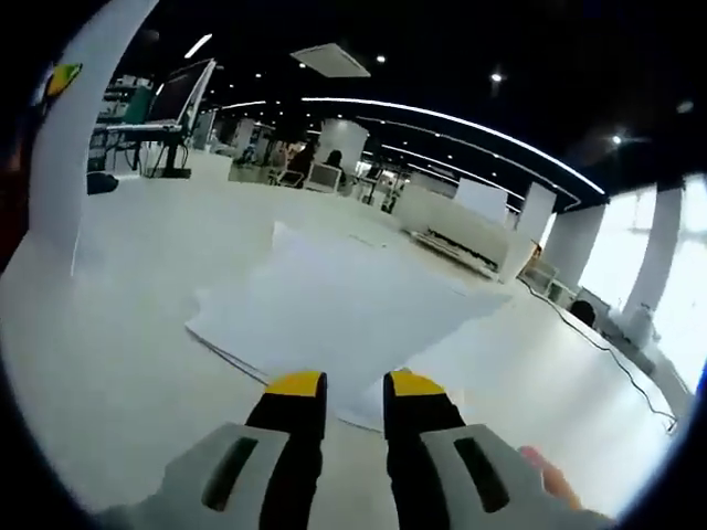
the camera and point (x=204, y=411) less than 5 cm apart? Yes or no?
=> No.
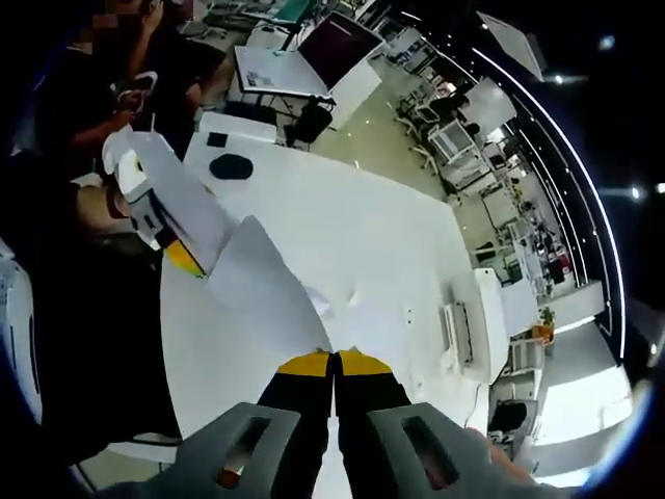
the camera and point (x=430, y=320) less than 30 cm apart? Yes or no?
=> No.
